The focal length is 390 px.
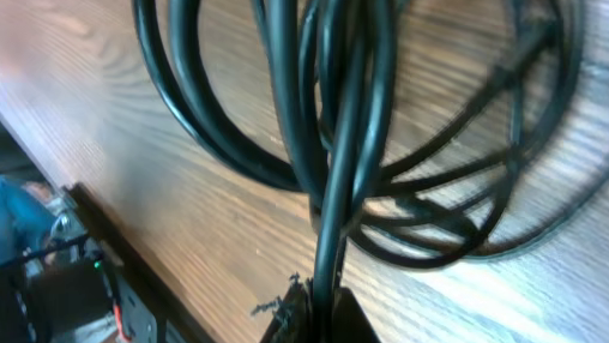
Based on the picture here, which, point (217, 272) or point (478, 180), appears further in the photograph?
point (217, 272)

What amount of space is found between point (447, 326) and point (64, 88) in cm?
48.1

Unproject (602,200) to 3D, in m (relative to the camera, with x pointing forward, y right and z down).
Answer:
(0.124, 0.101, 0.010)

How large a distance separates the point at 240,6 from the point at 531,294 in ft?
0.682

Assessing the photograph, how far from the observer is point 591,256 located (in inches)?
5.13

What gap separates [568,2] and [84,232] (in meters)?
0.461

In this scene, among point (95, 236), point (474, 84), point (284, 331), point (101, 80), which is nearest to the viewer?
point (284, 331)

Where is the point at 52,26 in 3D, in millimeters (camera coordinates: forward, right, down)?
(449, -282, -162)

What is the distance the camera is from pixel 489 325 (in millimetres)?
163

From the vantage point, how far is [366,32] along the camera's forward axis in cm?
7.7

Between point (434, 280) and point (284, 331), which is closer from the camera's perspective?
point (284, 331)

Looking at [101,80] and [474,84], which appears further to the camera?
[101,80]

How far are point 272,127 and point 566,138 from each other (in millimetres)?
151

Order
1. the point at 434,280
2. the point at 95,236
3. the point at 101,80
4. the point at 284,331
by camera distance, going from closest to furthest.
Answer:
the point at 284,331, the point at 434,280, the point at 101,80, the point at 95,236

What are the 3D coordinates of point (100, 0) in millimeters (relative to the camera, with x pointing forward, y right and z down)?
(352, -181, -152)

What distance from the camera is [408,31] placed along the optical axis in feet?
0.521

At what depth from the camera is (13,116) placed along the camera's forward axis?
0.667 m

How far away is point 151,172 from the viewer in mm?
355

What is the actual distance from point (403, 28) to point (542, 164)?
0.254 feet

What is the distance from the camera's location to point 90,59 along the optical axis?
0.395 metres

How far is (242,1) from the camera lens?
0.739 feet

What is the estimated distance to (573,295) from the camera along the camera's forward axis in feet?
0.451

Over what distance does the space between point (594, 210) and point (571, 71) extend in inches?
1.90
